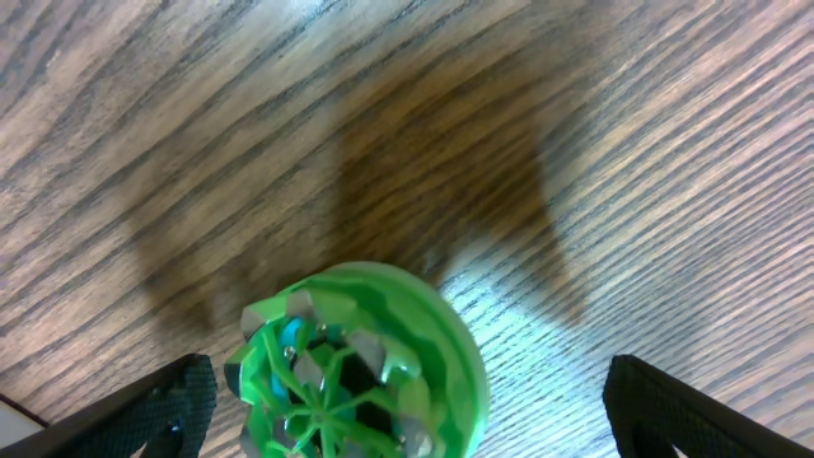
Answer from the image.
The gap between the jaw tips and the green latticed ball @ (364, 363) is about 0.9 in.
